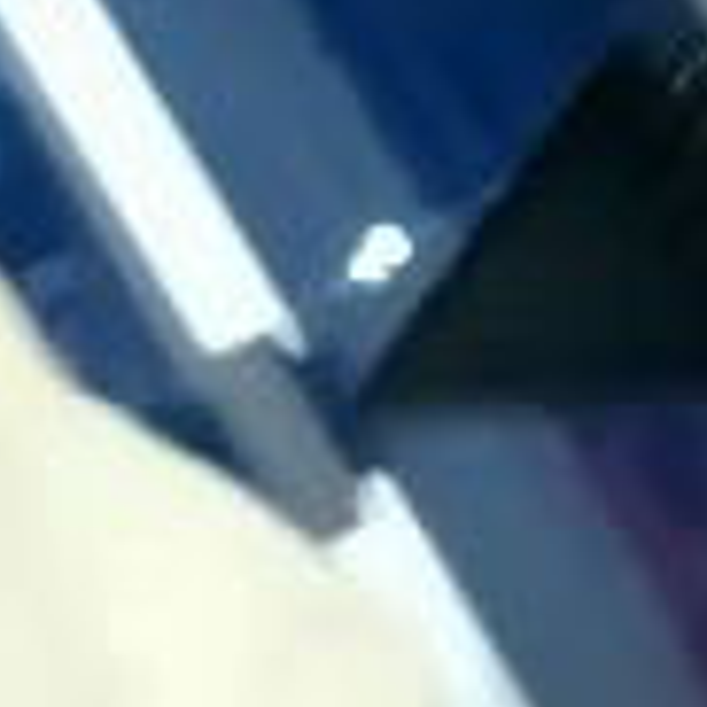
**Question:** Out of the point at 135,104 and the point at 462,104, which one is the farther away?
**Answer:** the point at 462,104

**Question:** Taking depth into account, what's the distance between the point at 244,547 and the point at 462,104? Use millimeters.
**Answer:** 142 mm

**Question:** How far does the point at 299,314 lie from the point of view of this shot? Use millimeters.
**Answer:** 408 mm

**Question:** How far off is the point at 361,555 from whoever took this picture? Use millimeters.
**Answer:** 395 mm

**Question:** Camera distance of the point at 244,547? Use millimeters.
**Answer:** 372 mm

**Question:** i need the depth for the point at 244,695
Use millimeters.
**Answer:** 360 mm

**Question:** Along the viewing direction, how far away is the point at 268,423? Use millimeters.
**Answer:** 392 mm

